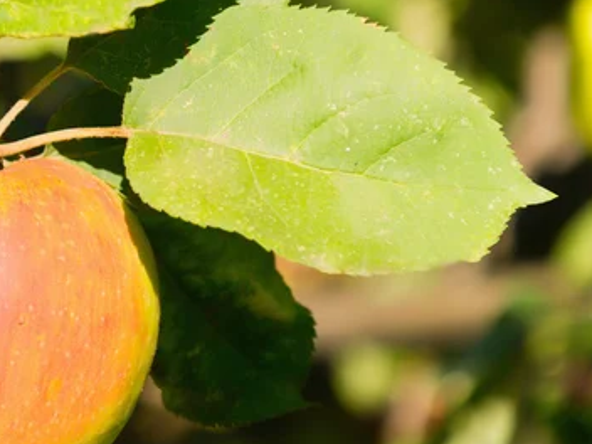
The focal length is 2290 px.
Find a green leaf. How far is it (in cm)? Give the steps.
Pixel: (323, 143)
Opposite edges: (128, 96), (549, 197)
Size in pixels = √((549 − 128)² + (197 − 96)²) = 433 px
Real size ≈ 8.3 cm
Depth = focal length × real size ÷ size in pixels = 2290 × 8.3 ÷ 433 = 43.9 cm
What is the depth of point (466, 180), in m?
0.434
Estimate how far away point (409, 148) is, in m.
0.438
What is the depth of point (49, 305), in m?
0.442
